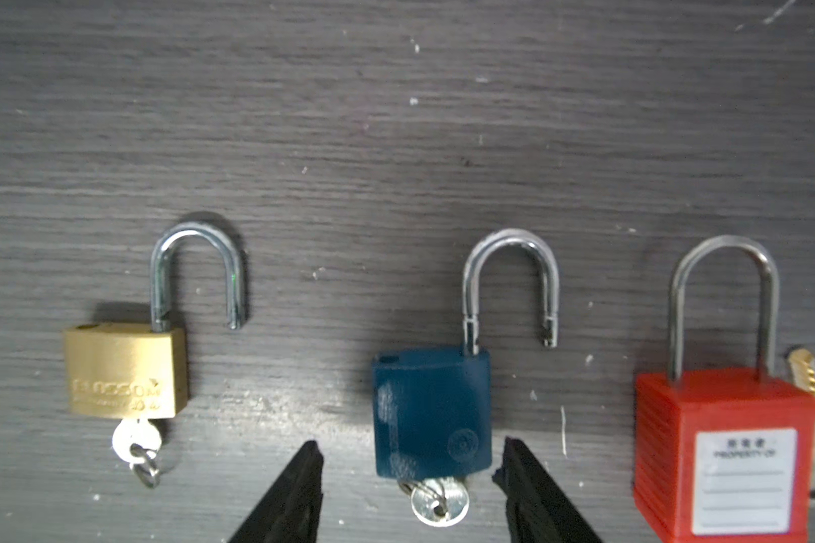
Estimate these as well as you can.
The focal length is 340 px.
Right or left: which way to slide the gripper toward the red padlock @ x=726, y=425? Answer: right
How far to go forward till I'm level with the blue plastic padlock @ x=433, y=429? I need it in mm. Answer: About 9 mm along the axis.
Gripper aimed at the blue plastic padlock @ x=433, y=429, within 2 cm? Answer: Yes
